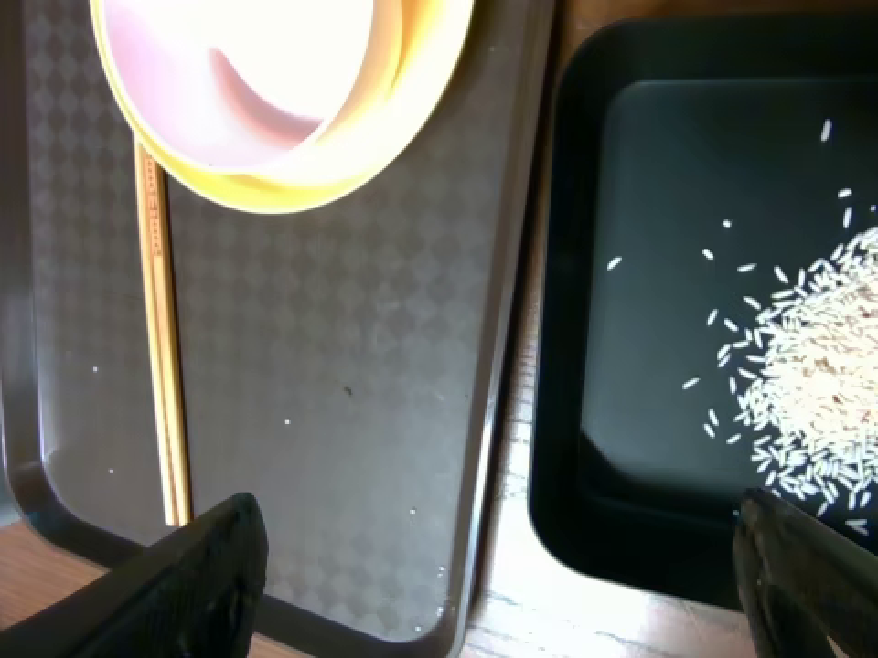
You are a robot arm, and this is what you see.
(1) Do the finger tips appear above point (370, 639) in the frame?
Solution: yep
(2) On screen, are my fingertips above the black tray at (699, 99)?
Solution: nope
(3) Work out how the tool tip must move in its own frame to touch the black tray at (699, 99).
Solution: 2.9in to the right, 2.3in up and 6.0in forward
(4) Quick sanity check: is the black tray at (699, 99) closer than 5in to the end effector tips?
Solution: nope
